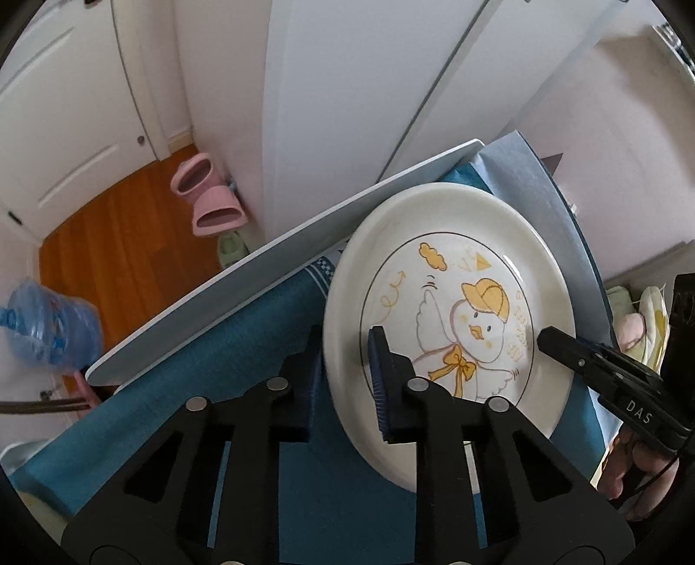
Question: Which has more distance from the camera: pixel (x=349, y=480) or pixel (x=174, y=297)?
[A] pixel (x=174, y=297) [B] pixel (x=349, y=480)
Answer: [A] pixel (x=174, y=297)

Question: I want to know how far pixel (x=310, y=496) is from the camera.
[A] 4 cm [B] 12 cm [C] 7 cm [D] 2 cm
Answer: [B] 12 cm

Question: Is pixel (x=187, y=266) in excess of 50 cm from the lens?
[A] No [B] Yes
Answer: [B] Yes

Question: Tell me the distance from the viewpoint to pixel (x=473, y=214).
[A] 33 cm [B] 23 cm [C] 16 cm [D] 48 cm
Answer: [C] 16 cm

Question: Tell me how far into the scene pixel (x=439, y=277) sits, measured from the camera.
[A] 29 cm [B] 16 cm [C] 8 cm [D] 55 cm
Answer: [B] 16 cm

